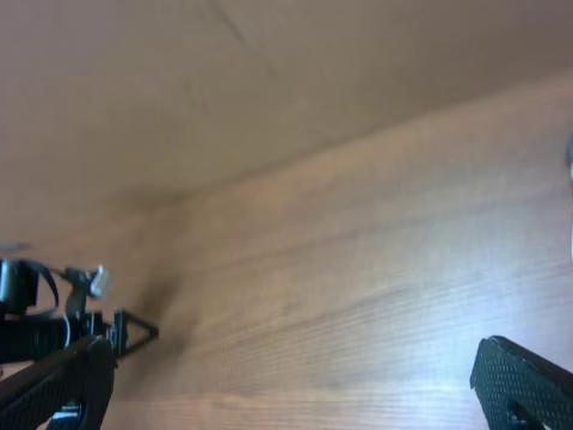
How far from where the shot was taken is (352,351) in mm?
524

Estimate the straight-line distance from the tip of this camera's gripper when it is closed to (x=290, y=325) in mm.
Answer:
503

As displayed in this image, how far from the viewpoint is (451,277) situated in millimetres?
495

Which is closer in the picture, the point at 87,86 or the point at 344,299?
the point at 87,86

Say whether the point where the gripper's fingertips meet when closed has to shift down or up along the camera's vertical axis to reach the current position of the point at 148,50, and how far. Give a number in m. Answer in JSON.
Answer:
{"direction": "up", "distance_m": 0.218}

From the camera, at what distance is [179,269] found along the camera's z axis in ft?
2.381

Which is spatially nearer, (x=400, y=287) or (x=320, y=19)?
(x=320, y=19)

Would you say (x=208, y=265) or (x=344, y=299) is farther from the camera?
(x=208, y=265)

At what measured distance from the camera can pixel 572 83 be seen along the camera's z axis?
0.505 meters

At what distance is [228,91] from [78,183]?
37.0 centimetres

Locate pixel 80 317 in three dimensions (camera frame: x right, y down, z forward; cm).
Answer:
(-28.3, 14.0, 53.5)

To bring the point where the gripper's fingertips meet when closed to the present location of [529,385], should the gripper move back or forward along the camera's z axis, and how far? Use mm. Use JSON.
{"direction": "back", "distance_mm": 21}

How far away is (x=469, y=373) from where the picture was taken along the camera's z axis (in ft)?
1.479

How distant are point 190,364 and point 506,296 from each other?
0.484m

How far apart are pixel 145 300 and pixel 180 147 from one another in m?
0.312

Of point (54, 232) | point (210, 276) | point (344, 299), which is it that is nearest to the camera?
point (344, 299)

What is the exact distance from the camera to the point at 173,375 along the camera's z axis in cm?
65.1

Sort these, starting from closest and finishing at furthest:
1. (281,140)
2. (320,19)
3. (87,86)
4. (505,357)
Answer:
1. (505,357)
2. (320,19)
3. (87,86)
4. (281,140)

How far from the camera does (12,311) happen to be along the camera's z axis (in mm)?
472

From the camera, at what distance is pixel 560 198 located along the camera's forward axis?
1.526 feet

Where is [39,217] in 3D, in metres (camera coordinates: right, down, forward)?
(-0.525, 0.006, 0.830)

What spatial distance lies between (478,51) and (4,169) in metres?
0.725

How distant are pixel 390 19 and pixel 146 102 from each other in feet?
1.053

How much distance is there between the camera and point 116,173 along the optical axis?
681mm

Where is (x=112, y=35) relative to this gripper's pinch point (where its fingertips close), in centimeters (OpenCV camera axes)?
(-18.5, -22.5, 31.5)

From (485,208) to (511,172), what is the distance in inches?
2.32

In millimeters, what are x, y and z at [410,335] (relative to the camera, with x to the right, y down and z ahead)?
(160, 155, 496)
